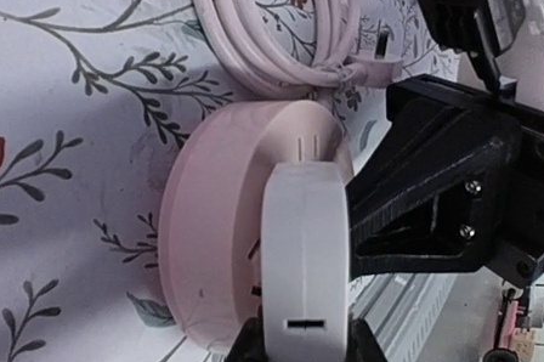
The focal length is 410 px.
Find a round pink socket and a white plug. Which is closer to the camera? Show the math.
Round pink socket: at (205, 254), depth ≈ 10.8 cm
White plug: at (305, 290), depth ≈ 7.1 cm
Depths: 7.1 < 10.8
Closer to the camera: white plug
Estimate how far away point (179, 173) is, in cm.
12.0
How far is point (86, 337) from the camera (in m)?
0.105
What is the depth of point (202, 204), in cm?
11.2
